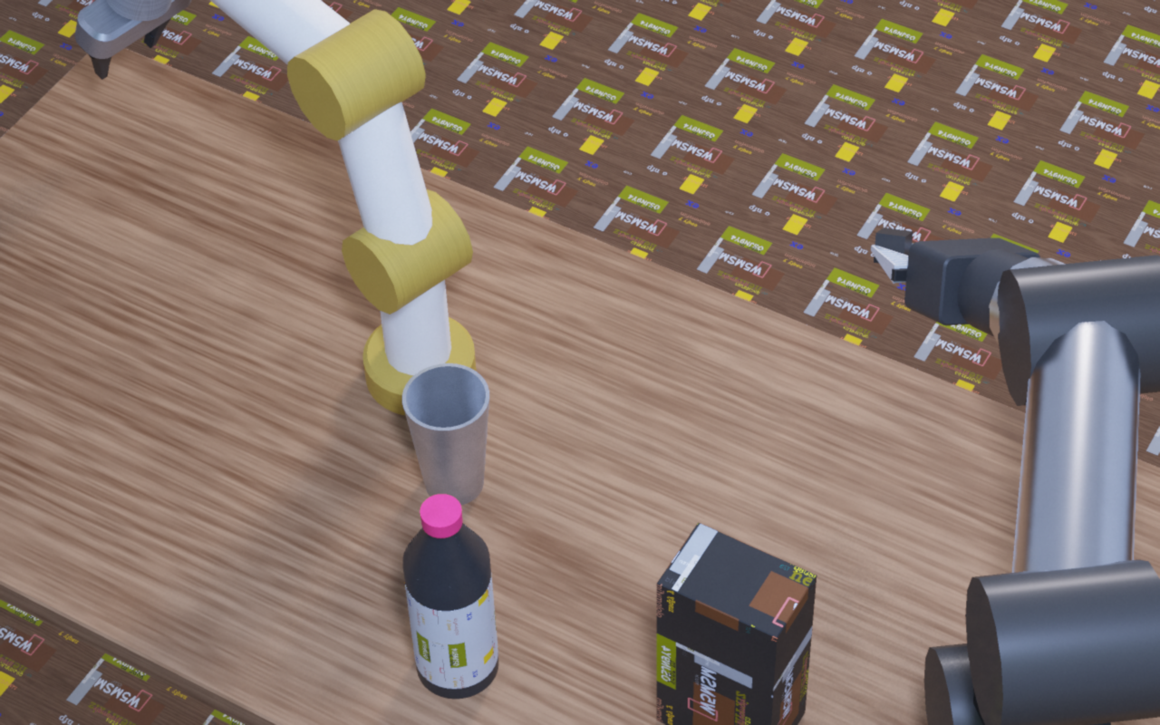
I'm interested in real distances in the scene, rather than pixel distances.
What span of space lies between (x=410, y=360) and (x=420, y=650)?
290mm

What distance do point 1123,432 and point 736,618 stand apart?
0.299 meters

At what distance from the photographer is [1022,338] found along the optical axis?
5.702 feet

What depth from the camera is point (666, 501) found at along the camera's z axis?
6.675 feet

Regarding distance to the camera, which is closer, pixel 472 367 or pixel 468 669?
pixel 468 669

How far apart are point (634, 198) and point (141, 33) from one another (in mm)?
1452

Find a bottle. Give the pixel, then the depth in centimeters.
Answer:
(450, 603), 181.7 centimeters

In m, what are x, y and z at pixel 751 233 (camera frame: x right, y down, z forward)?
(0.245, -0.184, 3.524)

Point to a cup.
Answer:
[449, 429]

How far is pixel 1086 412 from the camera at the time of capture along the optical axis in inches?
65.08

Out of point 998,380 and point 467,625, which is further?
point 998,380

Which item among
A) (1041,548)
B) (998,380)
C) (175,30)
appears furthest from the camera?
(175,30)

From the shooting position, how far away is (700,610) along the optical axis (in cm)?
175.3

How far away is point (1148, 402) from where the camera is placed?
3.305 meters

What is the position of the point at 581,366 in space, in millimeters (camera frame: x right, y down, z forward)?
(1, 4, 2132)

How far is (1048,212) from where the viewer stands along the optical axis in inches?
139.28

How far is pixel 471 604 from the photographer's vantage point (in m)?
1.828

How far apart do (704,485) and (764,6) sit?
191.8cm

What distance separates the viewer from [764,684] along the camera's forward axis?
69.99 inches
